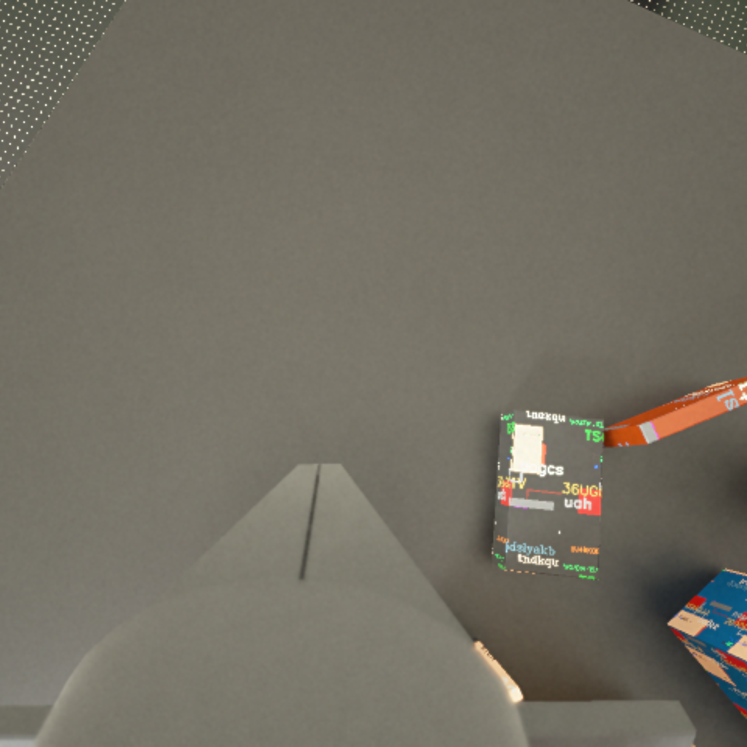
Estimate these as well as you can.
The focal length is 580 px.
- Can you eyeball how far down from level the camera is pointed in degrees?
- 80°
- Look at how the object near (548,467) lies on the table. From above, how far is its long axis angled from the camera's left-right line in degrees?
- 84°
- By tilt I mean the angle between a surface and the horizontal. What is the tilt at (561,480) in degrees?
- 0°
